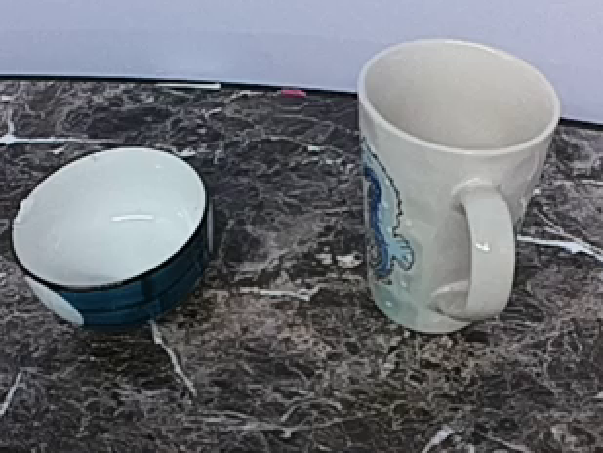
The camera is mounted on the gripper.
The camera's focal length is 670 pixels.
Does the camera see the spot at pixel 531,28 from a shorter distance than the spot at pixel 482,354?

No

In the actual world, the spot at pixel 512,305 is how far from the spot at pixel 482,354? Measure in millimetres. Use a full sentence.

The distance separating the spot at pixel 512,305 and the spot at pixel 482,354 is roughly 41 millimeters.

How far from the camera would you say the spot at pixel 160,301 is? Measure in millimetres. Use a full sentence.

The spot at pixel 160,301 has a depth from the camera of 345 millimeters.

